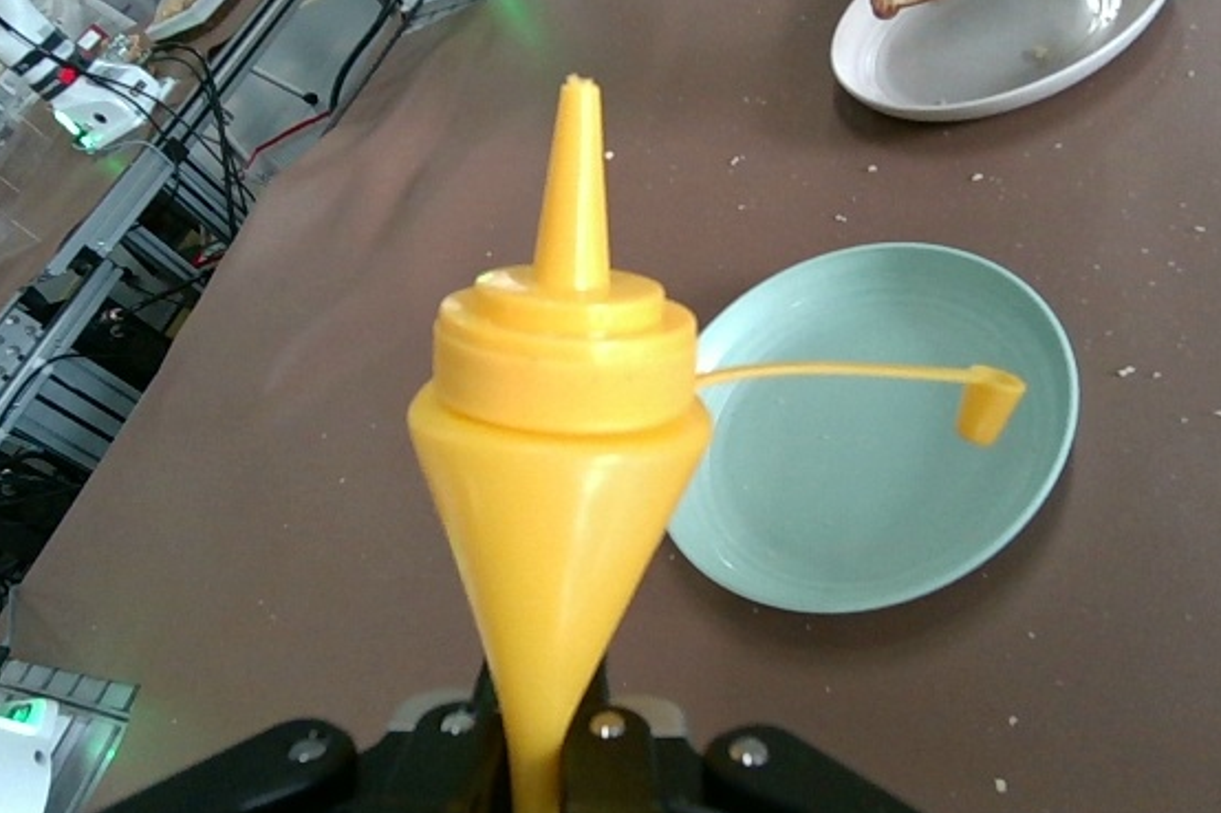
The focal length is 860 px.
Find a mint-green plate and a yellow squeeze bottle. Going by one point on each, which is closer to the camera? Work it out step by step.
Mint-green plate: at (840, 496), depth ≈ 38.9 cm
Yellow squeeze bottle: at (560, 424), depth ≈ 11.3 cm
Compare the depths: 11.3 < 38.9
Closer: yellow squeeze bottle
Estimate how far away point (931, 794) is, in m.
0.306
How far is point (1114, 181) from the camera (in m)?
0.424
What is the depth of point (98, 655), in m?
0.619
